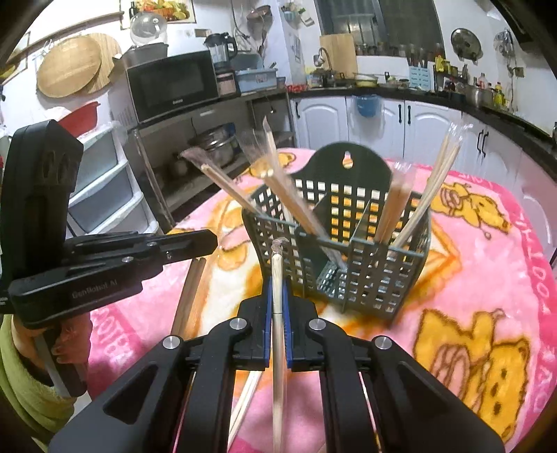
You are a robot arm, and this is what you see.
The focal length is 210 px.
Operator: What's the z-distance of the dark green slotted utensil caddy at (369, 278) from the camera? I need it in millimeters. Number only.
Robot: 177
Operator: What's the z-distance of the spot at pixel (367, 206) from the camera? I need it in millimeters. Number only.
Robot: 202
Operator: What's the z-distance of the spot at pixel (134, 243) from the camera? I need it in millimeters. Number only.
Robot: 136
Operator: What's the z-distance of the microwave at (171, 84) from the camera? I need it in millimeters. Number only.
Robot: 655
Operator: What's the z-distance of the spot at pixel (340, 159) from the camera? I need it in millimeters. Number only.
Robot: 202
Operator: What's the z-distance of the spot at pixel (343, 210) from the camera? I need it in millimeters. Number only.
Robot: 233
